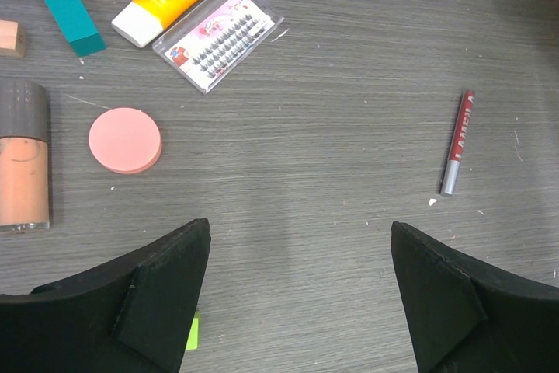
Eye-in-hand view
If the gripper drifted off the grey cap at [22, 109] and ended up over the pink round compact, which way did it drift, left or right? Format: JSON
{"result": "right"}
Would the right arm have the shorter reach to the teal block at [86, 38], if arms stood at the photo's left and right edges? Format: JSON
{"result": "no"}
Moving a pointer rightward across the image, is the grey cap at [22, 109] reached after the pink round compact? Format: JSON
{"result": "no"}
In a top-to-bottom list of what's in the photo, would the pink round compact be placed after the teal block at [86, 38]? Format: JSON
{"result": "yes"}
